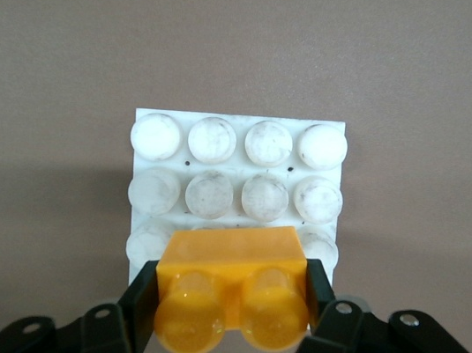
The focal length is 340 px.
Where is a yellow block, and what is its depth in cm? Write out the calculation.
Pixel: (234, 278)
Opposite edges: (160, 291), (304, 288)
Apparent size = sqrt((304 - 160)^2 + (291 - 288)^2) = 144 px
Physical size ≈ 5.8 cm
Distance from the camera = focal length * physical size / apparent size = 340 * 5.8 / 144 = 13.7 cm
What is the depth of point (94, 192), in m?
0.207
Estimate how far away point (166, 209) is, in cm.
18.9
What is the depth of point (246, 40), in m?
0.205
